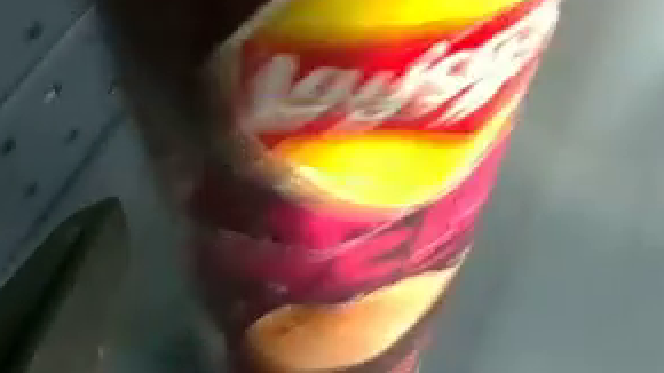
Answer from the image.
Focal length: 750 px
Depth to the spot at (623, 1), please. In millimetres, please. The camera is 335mm from the spot at (623, 1).
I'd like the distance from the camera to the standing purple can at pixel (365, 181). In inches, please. That's 4.3in.
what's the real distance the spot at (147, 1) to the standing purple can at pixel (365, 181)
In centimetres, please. They're about 3.8cm apart.
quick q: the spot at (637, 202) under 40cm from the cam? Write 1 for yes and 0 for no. 1
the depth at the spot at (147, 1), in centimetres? About 9.3cm from the camera.
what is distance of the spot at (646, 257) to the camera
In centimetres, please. Close to 25.7cm.
